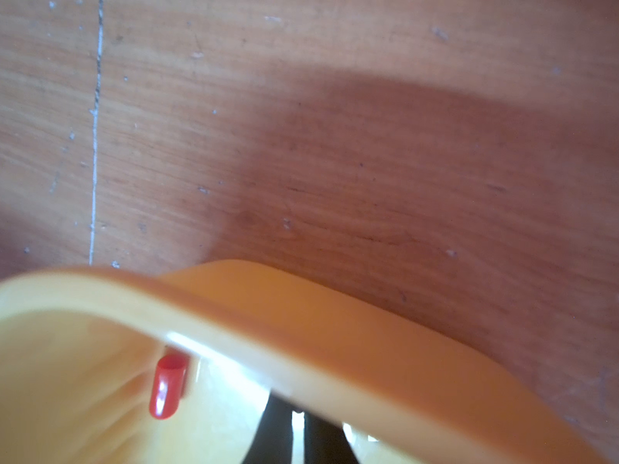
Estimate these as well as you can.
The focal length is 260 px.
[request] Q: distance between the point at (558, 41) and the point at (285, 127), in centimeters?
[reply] I'd say 8.6 centimeters.
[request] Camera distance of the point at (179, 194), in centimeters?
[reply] Roughly 10.7 centimeters.
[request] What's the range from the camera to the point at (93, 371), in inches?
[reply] 3.2 inches, roughly.
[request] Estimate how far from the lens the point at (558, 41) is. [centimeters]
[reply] I'd say 7.8 centimeters.
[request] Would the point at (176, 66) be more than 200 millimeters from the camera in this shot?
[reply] no
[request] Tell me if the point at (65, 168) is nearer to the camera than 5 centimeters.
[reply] no
